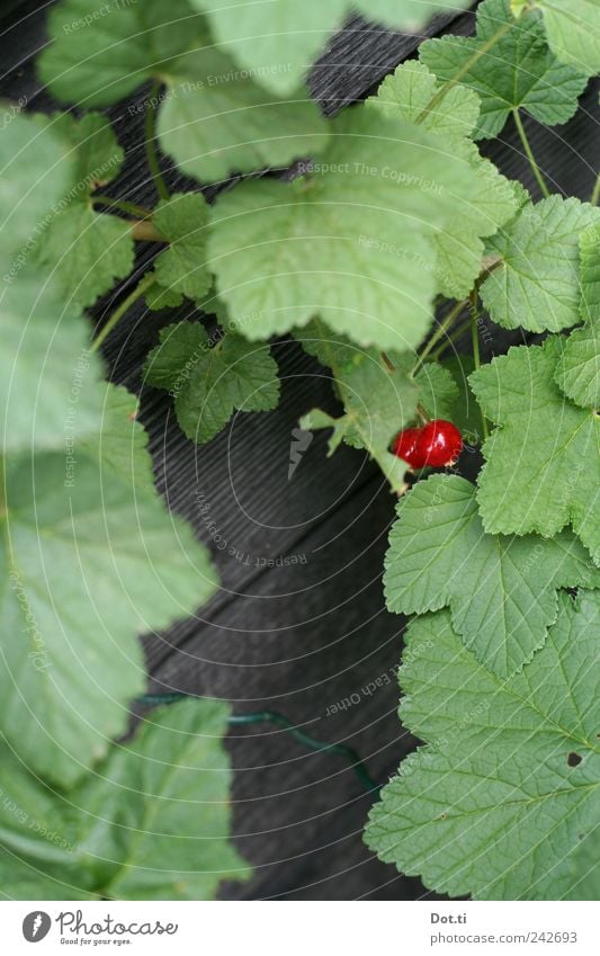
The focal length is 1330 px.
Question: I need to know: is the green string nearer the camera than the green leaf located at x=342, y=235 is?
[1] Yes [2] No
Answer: 2

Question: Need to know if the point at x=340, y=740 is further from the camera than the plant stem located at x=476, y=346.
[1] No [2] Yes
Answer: 2

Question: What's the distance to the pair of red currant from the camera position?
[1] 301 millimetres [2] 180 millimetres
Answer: 1

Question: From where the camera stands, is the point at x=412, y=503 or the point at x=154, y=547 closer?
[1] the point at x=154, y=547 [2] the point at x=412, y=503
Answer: 1

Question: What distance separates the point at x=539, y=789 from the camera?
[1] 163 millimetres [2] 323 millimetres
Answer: 2

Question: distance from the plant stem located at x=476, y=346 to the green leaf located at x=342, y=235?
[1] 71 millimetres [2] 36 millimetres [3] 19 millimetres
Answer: 1

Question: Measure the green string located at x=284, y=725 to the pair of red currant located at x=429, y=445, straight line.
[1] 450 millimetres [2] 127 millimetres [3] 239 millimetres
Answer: 2

